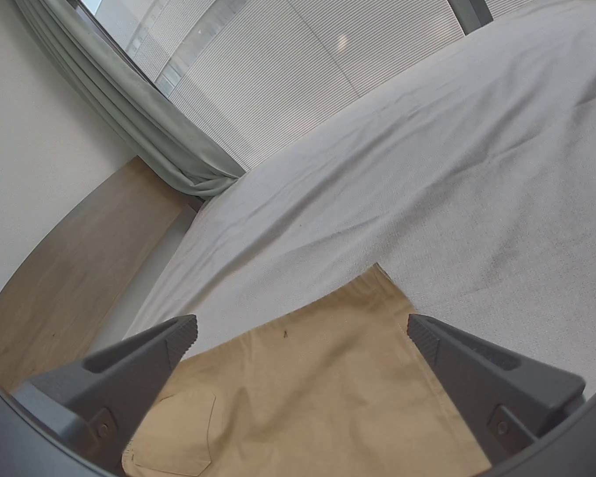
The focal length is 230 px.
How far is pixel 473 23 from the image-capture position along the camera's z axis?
1.539ft

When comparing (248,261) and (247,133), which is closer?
(248,261)

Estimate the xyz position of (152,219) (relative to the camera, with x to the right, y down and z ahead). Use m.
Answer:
(-0.717, -0.074, 1.006)

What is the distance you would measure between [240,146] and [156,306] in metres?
0.87

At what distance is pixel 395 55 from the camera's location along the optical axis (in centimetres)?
70.3

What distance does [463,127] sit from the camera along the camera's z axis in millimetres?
277

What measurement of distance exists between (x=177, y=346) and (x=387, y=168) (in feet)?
1.21

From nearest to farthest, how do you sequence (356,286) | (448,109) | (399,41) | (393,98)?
(356,286) → (448,109) → (393,98) → (399,41)

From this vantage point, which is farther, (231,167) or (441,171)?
(231,167)

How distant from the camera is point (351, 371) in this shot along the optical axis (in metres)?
0.20

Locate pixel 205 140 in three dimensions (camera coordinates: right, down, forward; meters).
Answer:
(-0.473, -0.482, 1.026)

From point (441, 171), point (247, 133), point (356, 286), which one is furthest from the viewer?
point (247, 133)

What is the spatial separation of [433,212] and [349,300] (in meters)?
0.14

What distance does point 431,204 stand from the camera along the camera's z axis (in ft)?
0.81

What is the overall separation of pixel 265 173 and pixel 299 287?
63.1 cm

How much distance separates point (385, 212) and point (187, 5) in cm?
123.7

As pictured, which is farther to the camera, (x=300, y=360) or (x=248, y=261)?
(x=248, y=261)

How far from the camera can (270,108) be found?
3.175 feet

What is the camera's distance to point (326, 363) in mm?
213

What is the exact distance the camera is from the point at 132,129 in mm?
895

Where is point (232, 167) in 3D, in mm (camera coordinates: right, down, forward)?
(-349, -368, 1141)

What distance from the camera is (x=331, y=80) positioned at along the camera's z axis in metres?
0.83

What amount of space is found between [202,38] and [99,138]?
75.7 centimetres
